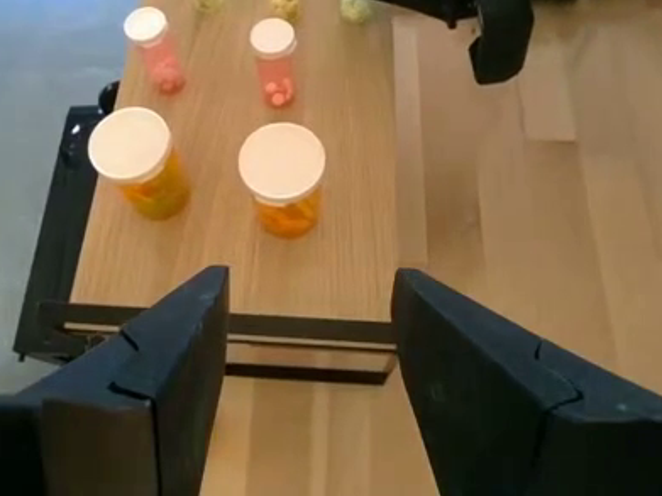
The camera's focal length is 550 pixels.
Q: Is the white cap near (283, 156)'s pixel column index in the image higher than the small pink medicine bottle near (148, 22)'s?
[A] yes
[B] no
A: A
Q: If a detector's box slid from the small pink medicine bottle near (148, 22) onto the small pink-red medicine bottle near (271, 33) by mistake, did it slide left or right?
[A] right
[B] left
A: A
